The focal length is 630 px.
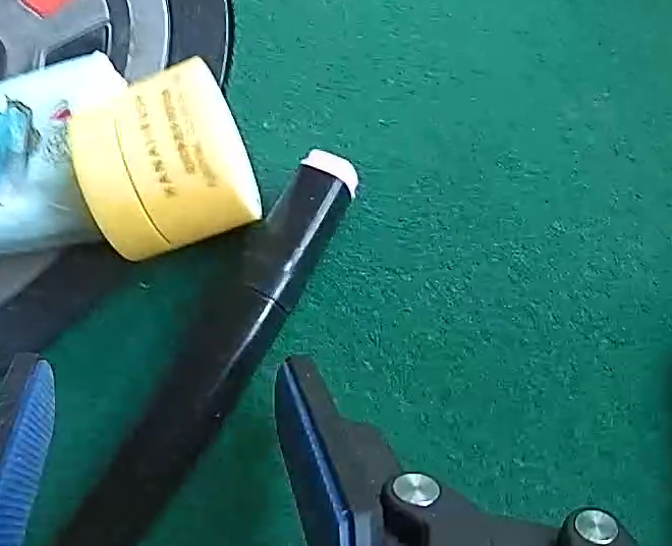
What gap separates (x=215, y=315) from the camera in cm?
13.0

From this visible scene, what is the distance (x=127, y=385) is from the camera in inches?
5.47

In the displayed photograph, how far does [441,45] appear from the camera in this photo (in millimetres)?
157

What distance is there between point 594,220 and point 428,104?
0.050 meters

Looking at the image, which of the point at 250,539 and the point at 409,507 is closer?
the point at 409,507

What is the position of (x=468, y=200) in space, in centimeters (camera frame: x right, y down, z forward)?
(3.1, -1.6, 14.1)

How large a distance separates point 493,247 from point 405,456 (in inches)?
1.88

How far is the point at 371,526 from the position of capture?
7.9 centimetres

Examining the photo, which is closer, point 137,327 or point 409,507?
point 409,507

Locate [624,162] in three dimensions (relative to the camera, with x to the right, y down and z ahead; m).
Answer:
(0.070, -0.023, 0.137)

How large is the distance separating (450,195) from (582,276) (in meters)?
0.036

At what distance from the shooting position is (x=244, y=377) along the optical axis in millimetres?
129

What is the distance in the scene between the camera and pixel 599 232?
0.435 ft

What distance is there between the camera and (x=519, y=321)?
0.425ft

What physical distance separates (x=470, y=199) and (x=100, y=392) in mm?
97

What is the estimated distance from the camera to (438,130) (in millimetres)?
149

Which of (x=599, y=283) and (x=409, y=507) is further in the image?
(x=599, y=283)

